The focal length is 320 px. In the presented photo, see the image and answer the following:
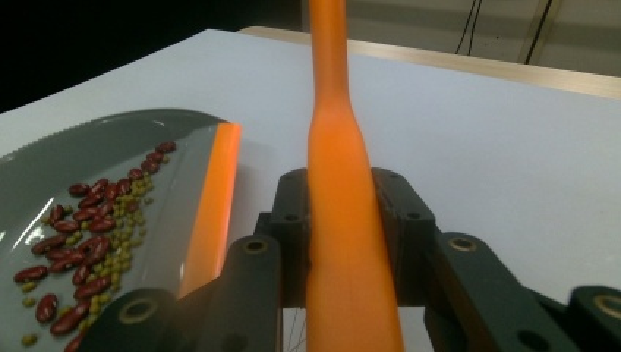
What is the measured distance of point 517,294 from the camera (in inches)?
2.14

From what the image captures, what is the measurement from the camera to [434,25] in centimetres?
127.5

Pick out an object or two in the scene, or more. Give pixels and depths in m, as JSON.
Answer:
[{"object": "orange brush handle", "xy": [344, 220], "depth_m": 0.089}]

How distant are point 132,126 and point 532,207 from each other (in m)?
0.281

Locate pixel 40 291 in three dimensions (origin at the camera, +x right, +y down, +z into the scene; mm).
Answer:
(-134, 57, 157)

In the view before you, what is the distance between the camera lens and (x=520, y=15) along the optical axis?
1137 millimetres

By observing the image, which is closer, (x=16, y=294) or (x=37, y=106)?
(x=16, y=294)

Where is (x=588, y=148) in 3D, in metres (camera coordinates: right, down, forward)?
(0.209, -0.020, 0.238)

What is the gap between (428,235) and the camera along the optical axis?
7.6cm

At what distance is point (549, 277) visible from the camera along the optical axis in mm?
165

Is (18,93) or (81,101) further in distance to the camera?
(18,93)

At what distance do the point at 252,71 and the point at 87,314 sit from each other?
1.052ft

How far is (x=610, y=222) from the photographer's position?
7.40 inches

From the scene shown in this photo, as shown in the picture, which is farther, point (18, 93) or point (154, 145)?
point (18, 93)

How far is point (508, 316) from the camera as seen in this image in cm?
4.9

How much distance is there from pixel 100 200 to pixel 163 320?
0.605 feet

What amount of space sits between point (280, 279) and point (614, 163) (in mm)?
276

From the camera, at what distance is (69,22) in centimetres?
70.1
